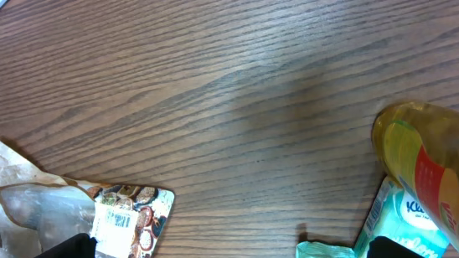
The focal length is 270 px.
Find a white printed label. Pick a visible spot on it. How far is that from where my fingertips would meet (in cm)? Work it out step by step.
Where the fingertips would meet: at (238, 249), depth ≈ 9.5 cm
White printed label: at (116, 220), depth ≈ 25.0 cm
Ahead = object depth − fingertip depth = 25.0 − 9.5 = 15.5 cm
Right of the fingertips ≈ -11.3 cm
Down from the fingertips ≈ 3.1 cm
Total distance = √(ahead² + right² + down²) = √(15.5² + (-11.3)² + 3.1²) = 19.4 cm
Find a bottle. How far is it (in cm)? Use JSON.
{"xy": [443, 152], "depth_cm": 11.6}
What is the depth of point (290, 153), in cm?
22.4
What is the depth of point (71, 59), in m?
0.236
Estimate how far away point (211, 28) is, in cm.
20.6
